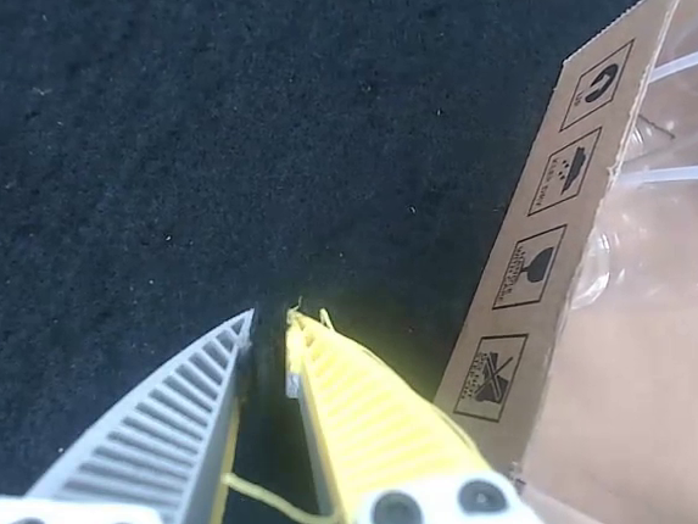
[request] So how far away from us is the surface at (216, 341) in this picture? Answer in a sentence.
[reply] From the lens, the surface at (216, 341) is about 11.7cm away.
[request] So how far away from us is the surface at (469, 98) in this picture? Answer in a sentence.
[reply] From the lens, the surface at (469, 98) is about 18.3cm away.
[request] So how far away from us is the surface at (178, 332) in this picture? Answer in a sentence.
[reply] From the lens, the surface at (178, 332) is about 14.6cm away.
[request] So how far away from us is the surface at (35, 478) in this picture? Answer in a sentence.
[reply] From the lens, the surface at (35, 478) is about 13.2cm away.
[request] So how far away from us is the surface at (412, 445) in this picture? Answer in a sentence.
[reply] From the lens, the surface at (412, 445) is about 9.0cm away.
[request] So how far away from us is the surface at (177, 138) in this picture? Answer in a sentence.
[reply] From the lens, the surface at (177, 138) is about 15.3cm away.
